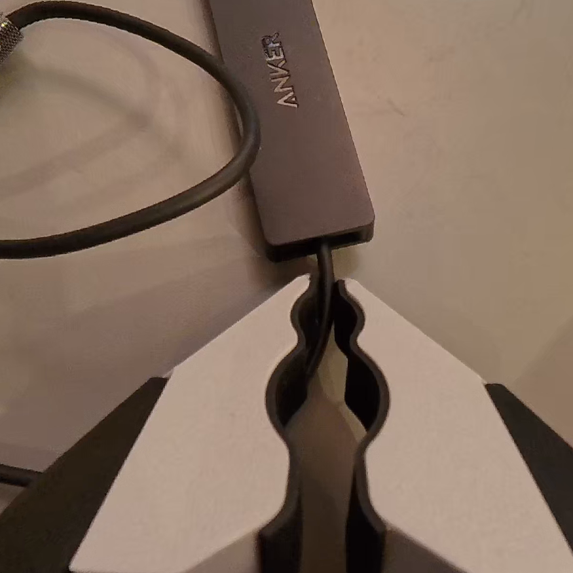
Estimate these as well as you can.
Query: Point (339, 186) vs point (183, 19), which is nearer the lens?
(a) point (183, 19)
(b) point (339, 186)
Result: b
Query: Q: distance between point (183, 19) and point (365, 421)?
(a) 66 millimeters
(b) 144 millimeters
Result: b
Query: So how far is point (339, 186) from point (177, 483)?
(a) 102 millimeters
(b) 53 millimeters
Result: a
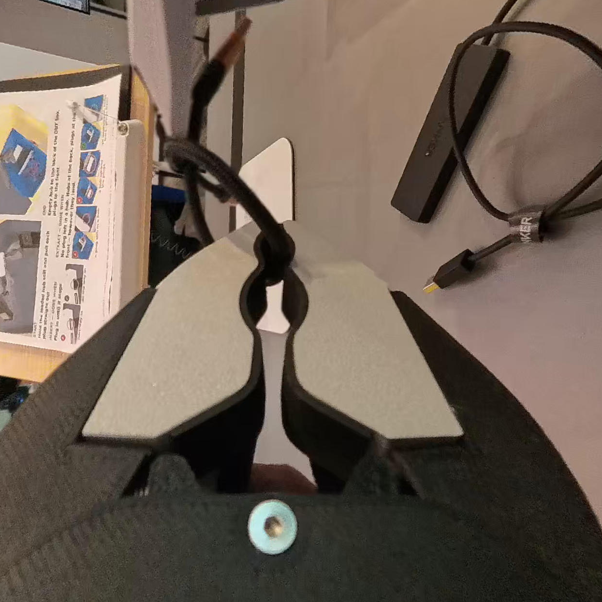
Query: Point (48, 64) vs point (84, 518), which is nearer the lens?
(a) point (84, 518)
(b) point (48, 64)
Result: a
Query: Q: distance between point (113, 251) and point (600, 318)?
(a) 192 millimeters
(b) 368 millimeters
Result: b
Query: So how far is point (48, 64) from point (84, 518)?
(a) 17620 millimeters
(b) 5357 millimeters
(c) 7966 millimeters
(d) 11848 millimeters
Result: b
